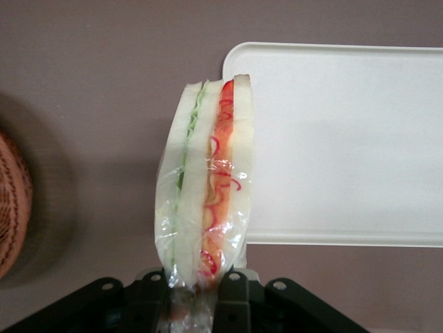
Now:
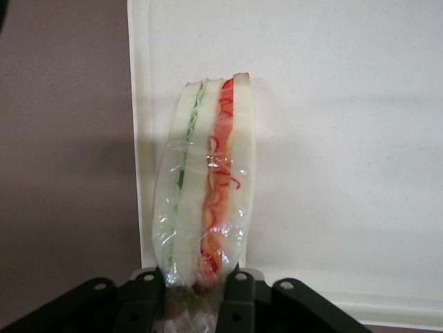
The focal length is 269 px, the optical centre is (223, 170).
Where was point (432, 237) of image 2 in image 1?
[382, 195]
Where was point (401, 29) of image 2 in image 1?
[364, 85]
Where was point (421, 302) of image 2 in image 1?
[377, 233]
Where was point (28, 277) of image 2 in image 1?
[137, 231]
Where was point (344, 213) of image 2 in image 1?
[336, 182]
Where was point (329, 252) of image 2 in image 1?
[327, 206]
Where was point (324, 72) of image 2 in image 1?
[325, 105]
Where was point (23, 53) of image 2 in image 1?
[152, 89]
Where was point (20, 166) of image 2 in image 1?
[141, 157]
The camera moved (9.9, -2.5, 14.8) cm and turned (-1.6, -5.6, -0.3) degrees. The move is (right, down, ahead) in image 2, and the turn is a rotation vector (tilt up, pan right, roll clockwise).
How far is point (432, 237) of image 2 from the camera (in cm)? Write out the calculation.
In image 1: (382, 195)
Lens distortion: small
Without the rotation = (382, 195) rotated by (1.6, 5.6, 0.3) degrees = (419, 190)
Disparity in y = 190 − 237 = -47 px
Pixels from centre = 190 − 170 = 20 px
Depth = (focal length × move down − pixels from centre × move ahead) ÷ disparity = (269 × (-2.5) − 20 × 14.8) ÷ (-47) = (-672.5 − 296) ÷ (-47) = -968.5 ÷ (-47) = 20.6 cm
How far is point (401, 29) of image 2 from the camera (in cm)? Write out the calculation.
In image 1: (364, 85)
Lens distortion: small
Without the rotation = (364, 85) rotated by (1.6, 5.6, 0.3) degrees = (402, 72)
Disparity in y = 72 − 29 = 43 px
Pixels from centre = 72 − 170 = -98 px
Depth = (focal length × move down − pixels from centre × move ahead) ÷ disparity = (269 × (-2.5) − (-98) × 14.8) ÷ 43 = (-672.5 − (-1450.4)) ÷ 43 = 777.9 ÷ 43 = 18.1 cm
